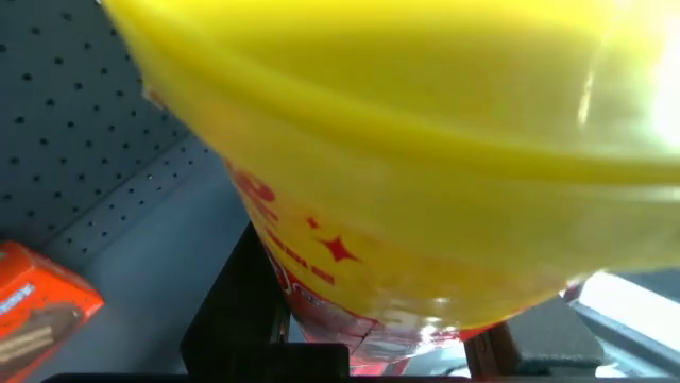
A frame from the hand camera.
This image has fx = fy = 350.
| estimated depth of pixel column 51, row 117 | 30 centimeters |
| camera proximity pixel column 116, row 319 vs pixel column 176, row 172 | Pixel column 116, row 319 |
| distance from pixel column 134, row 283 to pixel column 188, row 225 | 8 centimeters |
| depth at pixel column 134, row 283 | 37 centimeters |
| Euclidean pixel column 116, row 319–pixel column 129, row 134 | 19 centimeters |
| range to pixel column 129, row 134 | 36 centimeters |
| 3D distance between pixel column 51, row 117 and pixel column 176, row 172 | 15 centimeters |
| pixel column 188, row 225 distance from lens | 40 centimeters |
